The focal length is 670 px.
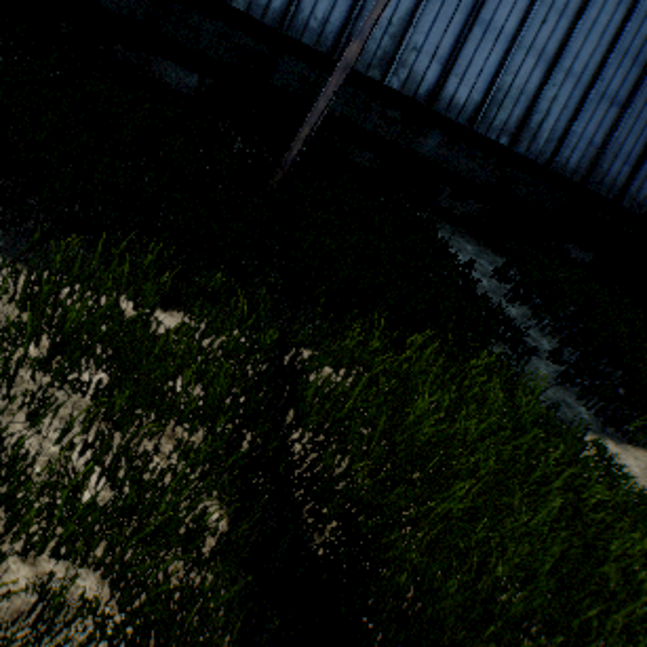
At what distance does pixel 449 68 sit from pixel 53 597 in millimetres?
15519

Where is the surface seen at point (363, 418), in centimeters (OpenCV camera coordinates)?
(29, 81, 635)

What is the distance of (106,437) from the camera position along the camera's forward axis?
191 inches

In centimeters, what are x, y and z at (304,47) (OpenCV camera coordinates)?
(-47, -610, 1438)

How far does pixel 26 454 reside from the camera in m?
3.94

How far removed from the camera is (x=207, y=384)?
5961 millimetres

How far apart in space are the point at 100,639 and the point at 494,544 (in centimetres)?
337

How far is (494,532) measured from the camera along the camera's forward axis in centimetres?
639

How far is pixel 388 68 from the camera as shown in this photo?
15.8 m

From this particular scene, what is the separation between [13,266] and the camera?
540 cm

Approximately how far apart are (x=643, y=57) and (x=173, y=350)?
18.1 m

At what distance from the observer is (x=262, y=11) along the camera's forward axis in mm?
13839

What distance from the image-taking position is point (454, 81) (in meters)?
16.7

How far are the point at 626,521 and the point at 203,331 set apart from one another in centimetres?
454

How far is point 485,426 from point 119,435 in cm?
456

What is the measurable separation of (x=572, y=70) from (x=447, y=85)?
371cm

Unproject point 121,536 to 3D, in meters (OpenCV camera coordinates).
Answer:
(-1.25, 1.27, 4.09)

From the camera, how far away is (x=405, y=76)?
16076 mm

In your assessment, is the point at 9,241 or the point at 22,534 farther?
the point at 9,241
